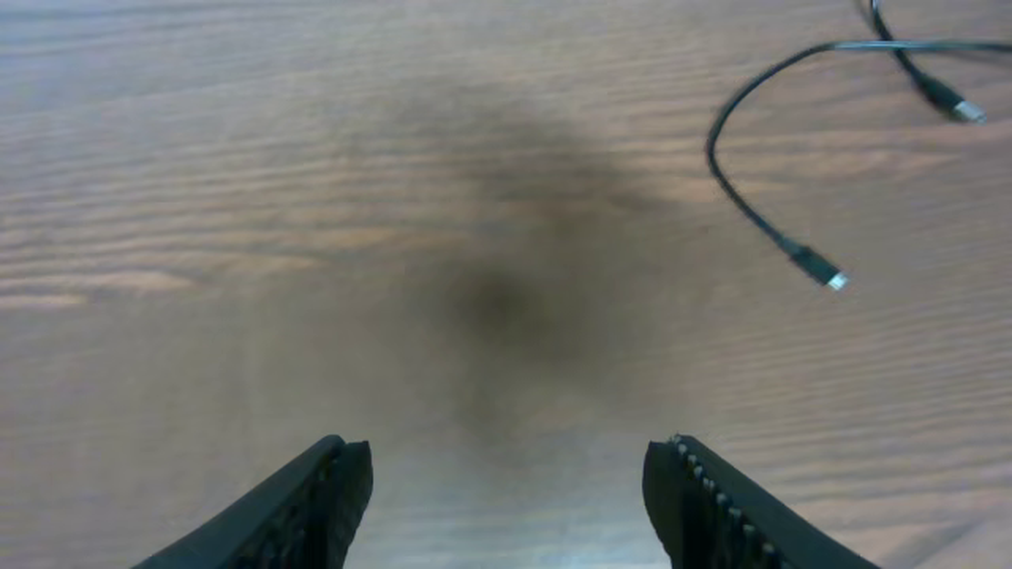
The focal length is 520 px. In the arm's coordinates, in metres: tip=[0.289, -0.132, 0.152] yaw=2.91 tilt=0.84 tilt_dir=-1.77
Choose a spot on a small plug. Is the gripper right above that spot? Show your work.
Small plug: at (819, 269)
Spot straight below the gripper: (516, 480)
Error right in the picture: about 0.162 m
Error up in the picture: about 0.108 m
Picture right, in the arm's axes = (cos(yaw), sin(yaw)) = (cos(2.91), sin(2.91)) = (-0.973, 0.230)
Picture up, in the arm's axes = (-sin(yaw), cos(yaw)) = (-0.230, -0.973)
Move = error right * picture right + error up * picture up = 0.162 * (-0.973, 0.230) + 0.108 * (-0.230, -0.973) = (-0.182, -0.068) m
Goal = tip + move = (0.289, -0.132) + (-0.182, -0.068) = (0.107, -0.200) m
Length of the move = sqrt((-0.182)^2 + (-0.068)^2) = 0.194 m
Lined up (within 0.02 m)? 0.194 >= 0.02, so no
